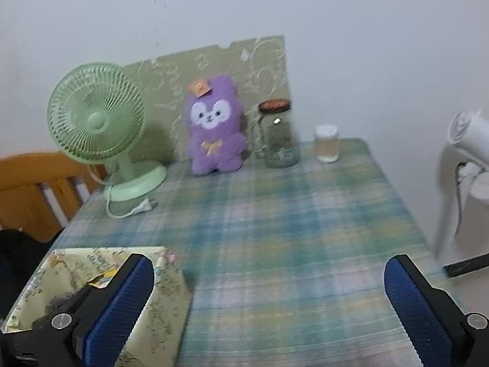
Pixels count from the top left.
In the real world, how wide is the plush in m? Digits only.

0.123

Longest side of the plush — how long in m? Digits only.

0.219

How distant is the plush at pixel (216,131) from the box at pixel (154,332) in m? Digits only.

0.473

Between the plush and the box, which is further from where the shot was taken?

plush

